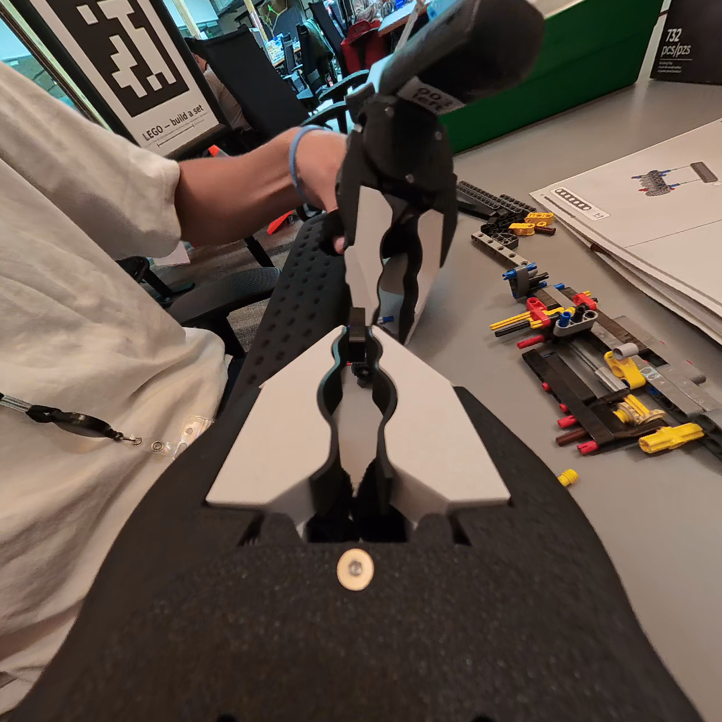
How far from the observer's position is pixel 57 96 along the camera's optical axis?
310.4 cm

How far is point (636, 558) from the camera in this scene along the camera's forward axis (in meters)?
0.128

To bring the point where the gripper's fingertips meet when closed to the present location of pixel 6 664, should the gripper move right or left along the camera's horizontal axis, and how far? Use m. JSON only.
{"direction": "left", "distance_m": 0.239}

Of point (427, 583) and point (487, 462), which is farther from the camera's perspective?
point (487, 462)

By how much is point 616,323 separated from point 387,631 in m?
0.222

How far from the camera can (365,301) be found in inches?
8.20

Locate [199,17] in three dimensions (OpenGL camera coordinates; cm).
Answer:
(-248.0, 526.9, -465.1)

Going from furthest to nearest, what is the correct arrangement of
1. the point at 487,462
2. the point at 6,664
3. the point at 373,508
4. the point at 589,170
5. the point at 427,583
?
the point at 589,170 → the point at 6,664 → the point at 373,508 → the point at 487,462 → the point at 427,583

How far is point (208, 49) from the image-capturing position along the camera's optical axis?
0.996m

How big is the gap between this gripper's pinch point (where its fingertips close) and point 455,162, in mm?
413

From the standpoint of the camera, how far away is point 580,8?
328mm

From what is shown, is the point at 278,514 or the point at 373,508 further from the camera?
the point at 373,508

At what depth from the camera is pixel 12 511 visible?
0.193 meters

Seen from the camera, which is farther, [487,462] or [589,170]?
[589,170]

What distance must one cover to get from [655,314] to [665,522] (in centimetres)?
12.7

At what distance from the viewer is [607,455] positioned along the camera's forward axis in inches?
6.07

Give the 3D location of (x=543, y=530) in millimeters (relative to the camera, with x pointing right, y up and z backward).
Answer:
(35, -33, -59)

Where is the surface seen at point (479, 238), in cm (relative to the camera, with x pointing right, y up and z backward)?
(11.5, 11.9, -29.2)

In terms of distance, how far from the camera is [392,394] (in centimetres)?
9.4

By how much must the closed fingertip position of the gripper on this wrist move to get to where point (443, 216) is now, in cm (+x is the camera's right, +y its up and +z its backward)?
(6.3, 9.3, -7.5)

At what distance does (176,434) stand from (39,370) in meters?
0.108

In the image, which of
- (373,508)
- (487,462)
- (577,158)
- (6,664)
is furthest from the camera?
(577,158)

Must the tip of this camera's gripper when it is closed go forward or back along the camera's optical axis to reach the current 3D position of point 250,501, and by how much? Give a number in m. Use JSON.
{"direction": "back", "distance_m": 0.089}

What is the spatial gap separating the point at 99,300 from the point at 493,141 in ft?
1.718

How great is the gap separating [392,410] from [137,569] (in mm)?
63

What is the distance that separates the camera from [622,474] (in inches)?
5.81
